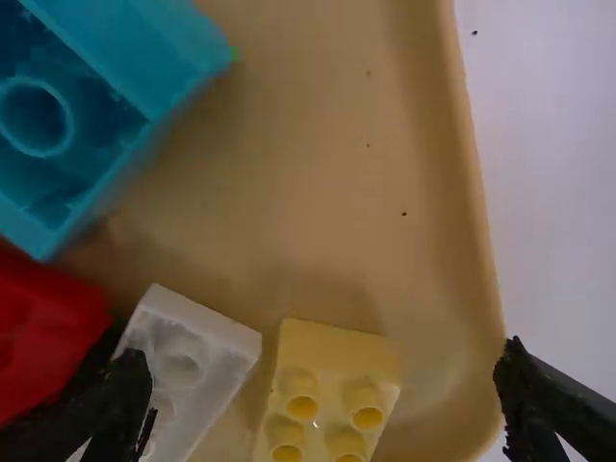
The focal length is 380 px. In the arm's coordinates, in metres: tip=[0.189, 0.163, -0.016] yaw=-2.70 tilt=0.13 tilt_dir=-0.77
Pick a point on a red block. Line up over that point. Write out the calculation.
Red block: pixel (44, 331)
Where the gripper would land: (318, 370)
Error right in the picture ≈ -0.063 m
Error up in the picture ≈ 0.015 m
Picture right, in the arm's axes = (cos(yaw), sin(yaw)) = (cos(-2.70), sin(-2.70)) = (-0.904, -0.427)
Picture up, in the arm's axes = (-sin(yaw), cos(yaw)) = (0.427, -0.904)
Move = error right * picture right + error up * picture up = -0.063 * (-0.904, -0.427) + 0.015 * (0.427, -0.904) = (0.063, 0.013) m
New position = tip + move = (0.189, 0.163) + (0.063, 0.013) = (0.252, 0.176) m
Distance to move = sqrt(0.063^2 + 0.013^2) = 0.064 m
Lined up already (within 0.02 m)? 0.064 >= 0.02, so no
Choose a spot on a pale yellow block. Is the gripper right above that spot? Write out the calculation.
Pale yellow block: pixel (333, 390)
Where the gripper would land: (318, 370)
Error right in the picture ≈ 0.004 m
Error up in the picture ≈ -0.005 m
Picture right, in the arm's axes = (cos(yaw), sin(yaw)) = (cos(-2.70), sin(-2.70)) = (-0.904, -0.427)
Picture up, in the arm's axes = (-sin(yaw), cos(yaw)) = (0.427, -0.904)
Move = error right * picture right + error up * picture up = 0.004 * (-0.904, -0.427) + (-0.005) * (0.427, -0.904) = (-0.006, 0.003) m
New position = tip + move = (0.189, 0.163) + (-0.006, 0.003) = (0.183, 0.166) m
Distance to move = sqrt((-0.006)^2 + 0.003^2) = 0.007 m
Lined up (within 0.02 m)? 0.007 < 0.02, so yes
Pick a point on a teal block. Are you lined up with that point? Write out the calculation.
Teal block: pixel (96, 95)
Where the gripper would land: (318, 370)
Error right in the picture ≈ -0.040 m
Error up in the picture ≈ 0.065 m
Picture right, in the arm's axes = (cos(yaw), sin(yaw)) = (cos(-2.70), sin(-2.70)) = (-0.904, -0.427)
Picture up, in the arm's axes = (-sin(yaw), cos(yaw)) = (0.427, -0.904)
Move = error right * picture right + error up * picture up = -0.040 * (-0.904, -0.427) + 0.065 * (0.427, -0.904) = (0.064, -0.042) m
New position = tip + move = (0.189, 0.163) + (0.064, -0.042) = (0.253, 0.121) m
Distance to move = sqrt(0.064^2 + (-0.042)^2) = 0.077 m
Lined up (within 0.02 m)? 0.077 >= 0.02, so no
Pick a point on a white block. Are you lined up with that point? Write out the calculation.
White block: pixel (183, 370)
Where the gripper would land: (318, 370)
Error right in the picture ≈ -0.034 m
Error up in the picture ≈ 0.000 m
Picture right, in the arm's axes = (cos(yaw), sin(yaw)) = (cos(-2.70), sin(-2.70)) = (-0.904, -0.427)
Picture up, in the arm's axes = (-sin(yaw), cos(yaw)) = (0.427, -0.904)
Move = error right * picture right + error up * picture up = -0.034 * (-0.904, -0.427) + 0.000 * (0.427, -0.904) = (0.031, 0.015) m
New position = tip + move = (0.189, 0.163) + (0.031, 0.015) = (0.220, 0.178) m
Distance to move = sqrt(0.031^2 + 0.015^2) = 0.034 m
Lined up (within 0.02 m)? 0.034 >= 0.02, so no
